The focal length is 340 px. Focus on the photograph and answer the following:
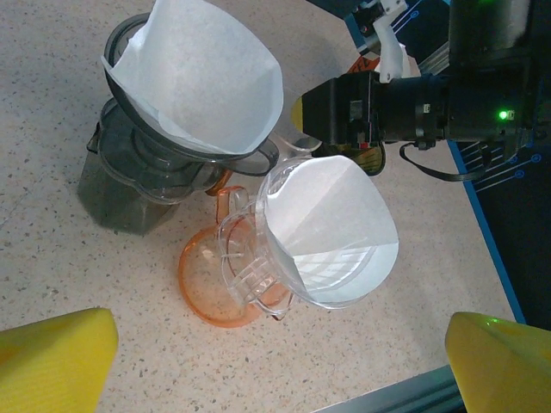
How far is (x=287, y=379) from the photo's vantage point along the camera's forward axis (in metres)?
0.346

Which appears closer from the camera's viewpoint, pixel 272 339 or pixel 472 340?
pixel 472 340

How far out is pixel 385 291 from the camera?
1.570 ft

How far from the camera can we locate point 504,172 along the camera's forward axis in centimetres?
75.2

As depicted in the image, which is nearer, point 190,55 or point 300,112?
point 190,55

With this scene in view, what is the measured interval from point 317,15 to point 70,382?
2.481 feet

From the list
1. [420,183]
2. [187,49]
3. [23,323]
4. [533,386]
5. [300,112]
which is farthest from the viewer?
[420,183]

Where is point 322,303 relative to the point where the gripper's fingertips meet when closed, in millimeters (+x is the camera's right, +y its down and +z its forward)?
(26, 21, 98)

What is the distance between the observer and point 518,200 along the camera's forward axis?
0.724 metres

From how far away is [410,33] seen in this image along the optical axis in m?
0.814

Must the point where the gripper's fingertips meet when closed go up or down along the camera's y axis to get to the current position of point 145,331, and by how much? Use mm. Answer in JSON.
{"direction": "down", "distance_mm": 76}

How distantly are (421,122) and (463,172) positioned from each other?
2.023 ft

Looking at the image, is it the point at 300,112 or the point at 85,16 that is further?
the point at 85,16

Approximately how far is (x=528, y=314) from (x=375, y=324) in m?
0.472

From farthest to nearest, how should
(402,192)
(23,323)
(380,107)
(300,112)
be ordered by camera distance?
(402,192)
(300,112)
(380,107)
(23,323)

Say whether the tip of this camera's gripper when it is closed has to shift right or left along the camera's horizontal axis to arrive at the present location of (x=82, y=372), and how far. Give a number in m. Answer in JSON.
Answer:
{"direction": "left", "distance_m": 0.048}

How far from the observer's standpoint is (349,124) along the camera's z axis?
30.9 centimetres

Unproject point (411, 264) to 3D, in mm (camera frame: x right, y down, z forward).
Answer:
(220, 94, 537)

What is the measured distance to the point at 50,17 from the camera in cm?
35.5

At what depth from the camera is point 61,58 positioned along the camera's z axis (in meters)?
0.344

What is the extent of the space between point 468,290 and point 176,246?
21.04 inches

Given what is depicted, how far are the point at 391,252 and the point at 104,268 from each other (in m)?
0.240

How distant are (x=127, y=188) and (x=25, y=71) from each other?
7.68 inches

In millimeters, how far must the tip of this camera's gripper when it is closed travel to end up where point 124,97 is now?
137

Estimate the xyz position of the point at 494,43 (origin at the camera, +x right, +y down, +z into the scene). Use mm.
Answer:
(151, -112, 229)

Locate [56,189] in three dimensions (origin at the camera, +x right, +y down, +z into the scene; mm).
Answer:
(-195, -15, 295)

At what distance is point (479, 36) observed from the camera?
232 millimetres
